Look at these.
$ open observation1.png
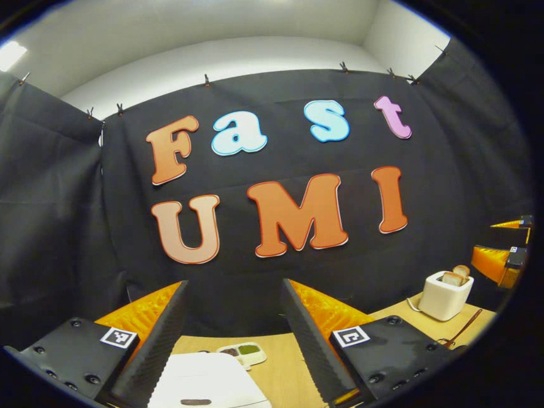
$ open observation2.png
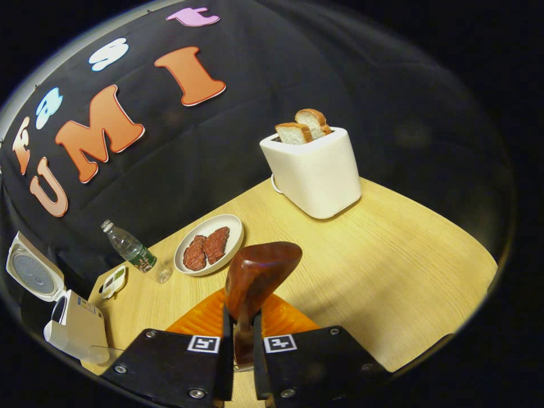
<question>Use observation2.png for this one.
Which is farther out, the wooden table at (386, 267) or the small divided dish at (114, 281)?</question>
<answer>The small divided dish.</answer>
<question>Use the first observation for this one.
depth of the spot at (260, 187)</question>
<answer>Roughly 75.4 centimetres from the viewpoint.</answer>
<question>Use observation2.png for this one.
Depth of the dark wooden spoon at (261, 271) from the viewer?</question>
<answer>I'd estimate 7.4 centimetres.</answer>
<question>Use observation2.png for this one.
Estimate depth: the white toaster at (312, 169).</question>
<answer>It's about 27.7 centimetres away.</answer>
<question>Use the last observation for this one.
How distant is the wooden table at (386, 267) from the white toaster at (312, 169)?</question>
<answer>About 19.9 centimetres apart.</answer>
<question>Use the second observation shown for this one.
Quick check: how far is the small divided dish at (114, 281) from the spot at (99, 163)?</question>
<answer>Around 52.3 centimetres.</answer>
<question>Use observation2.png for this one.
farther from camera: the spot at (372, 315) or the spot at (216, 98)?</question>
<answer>the spot at (216, 98)</answer>
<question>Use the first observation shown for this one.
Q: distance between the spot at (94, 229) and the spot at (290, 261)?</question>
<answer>Somewhere around 89.6 centimetres.</answer>
